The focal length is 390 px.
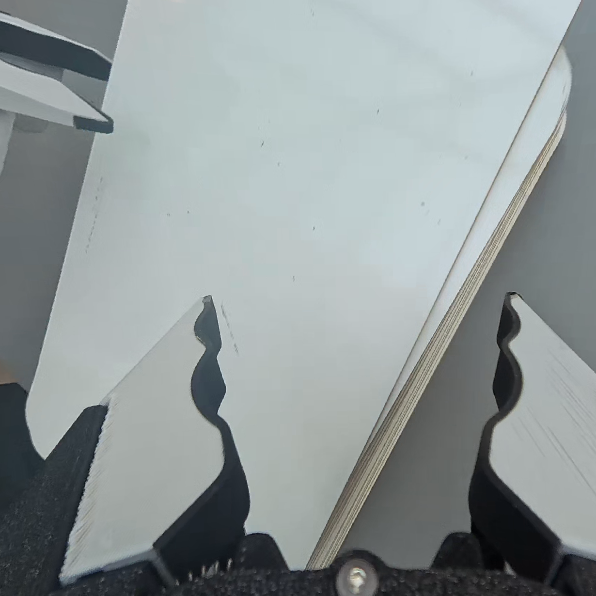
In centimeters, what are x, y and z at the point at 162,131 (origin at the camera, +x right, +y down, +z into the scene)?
(-7.0, -8.8, 23.7)

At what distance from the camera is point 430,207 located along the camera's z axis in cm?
15.7

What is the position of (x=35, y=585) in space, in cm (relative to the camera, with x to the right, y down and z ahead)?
(-3.6, 4.1, 5.8)

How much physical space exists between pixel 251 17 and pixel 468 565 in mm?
235

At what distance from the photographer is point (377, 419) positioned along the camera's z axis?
0.167m

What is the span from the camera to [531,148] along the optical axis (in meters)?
0.138

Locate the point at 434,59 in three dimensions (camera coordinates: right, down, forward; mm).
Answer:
(56, -94, 157)

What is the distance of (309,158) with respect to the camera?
18.8 centimetres

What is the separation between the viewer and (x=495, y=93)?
0.474 ft

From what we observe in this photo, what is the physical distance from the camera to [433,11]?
158 millimetres

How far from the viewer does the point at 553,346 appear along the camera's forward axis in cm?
9.3

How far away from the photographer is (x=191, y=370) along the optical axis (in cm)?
9.9

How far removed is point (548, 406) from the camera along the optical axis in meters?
0.075
